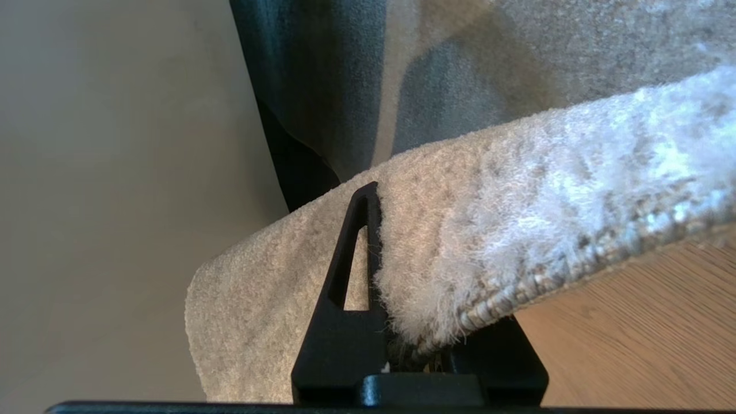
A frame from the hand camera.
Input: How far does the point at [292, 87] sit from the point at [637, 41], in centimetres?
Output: Approximately 37.4 cm
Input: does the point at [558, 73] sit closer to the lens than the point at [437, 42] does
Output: Yes
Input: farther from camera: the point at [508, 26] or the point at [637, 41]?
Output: The point at [508, 26]
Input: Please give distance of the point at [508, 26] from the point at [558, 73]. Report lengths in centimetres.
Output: Approximately 4.1 cm
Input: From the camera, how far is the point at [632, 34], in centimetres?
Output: Approximately 17.7 cm
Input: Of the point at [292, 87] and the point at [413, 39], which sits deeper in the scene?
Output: The point at [292, 87]
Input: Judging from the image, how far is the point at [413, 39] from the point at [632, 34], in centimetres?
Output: Approximately 14.9 cm
